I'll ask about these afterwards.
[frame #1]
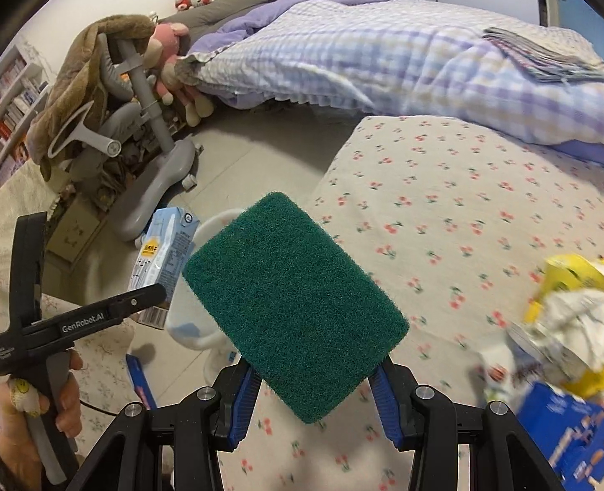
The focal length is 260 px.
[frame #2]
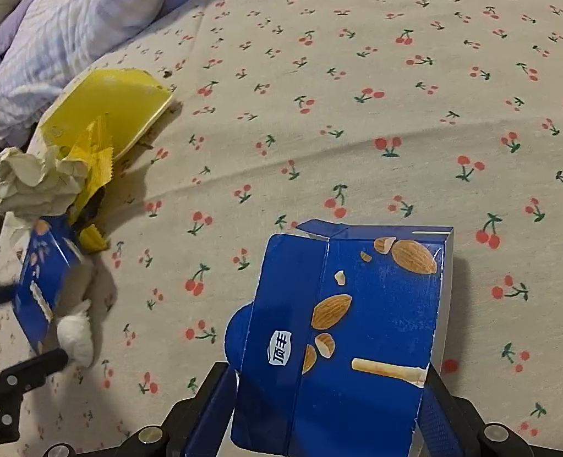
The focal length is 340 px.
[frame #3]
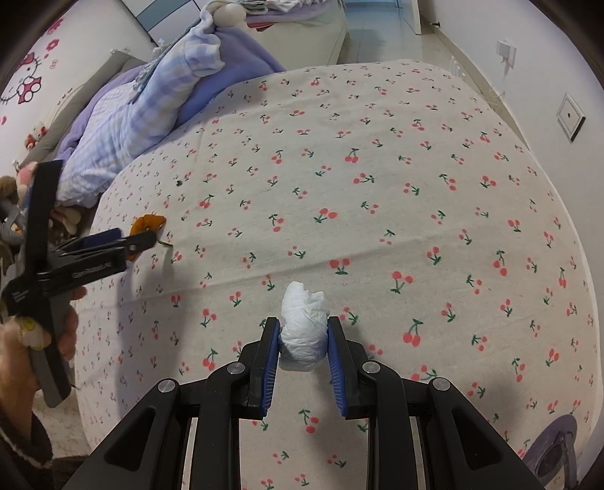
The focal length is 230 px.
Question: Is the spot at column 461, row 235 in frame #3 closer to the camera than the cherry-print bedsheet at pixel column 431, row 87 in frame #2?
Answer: Yes

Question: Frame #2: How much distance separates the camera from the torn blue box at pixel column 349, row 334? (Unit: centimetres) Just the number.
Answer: 11.1

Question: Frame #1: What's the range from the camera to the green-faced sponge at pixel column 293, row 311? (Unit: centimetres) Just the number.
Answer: 9.1

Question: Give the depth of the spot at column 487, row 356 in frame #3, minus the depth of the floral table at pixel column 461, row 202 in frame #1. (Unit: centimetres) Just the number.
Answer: -11.8

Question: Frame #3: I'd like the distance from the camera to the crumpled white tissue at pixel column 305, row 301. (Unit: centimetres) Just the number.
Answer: 12.0

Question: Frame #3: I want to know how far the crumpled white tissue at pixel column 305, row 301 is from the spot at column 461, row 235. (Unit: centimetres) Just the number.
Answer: 12.5

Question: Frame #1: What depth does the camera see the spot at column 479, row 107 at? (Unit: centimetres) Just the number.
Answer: 26.7

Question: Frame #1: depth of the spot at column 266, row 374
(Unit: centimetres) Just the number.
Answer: 8.5

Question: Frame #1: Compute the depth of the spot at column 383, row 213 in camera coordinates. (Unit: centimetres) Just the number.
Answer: 25.3

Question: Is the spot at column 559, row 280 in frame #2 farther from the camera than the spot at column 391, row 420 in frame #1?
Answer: Yes

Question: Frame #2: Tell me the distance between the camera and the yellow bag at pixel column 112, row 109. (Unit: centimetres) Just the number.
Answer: 22.9

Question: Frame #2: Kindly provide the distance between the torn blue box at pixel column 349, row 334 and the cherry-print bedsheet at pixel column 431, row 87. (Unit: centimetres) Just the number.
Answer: 15.8

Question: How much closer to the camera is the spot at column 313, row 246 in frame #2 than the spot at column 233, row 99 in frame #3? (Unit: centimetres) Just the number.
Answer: 14.7

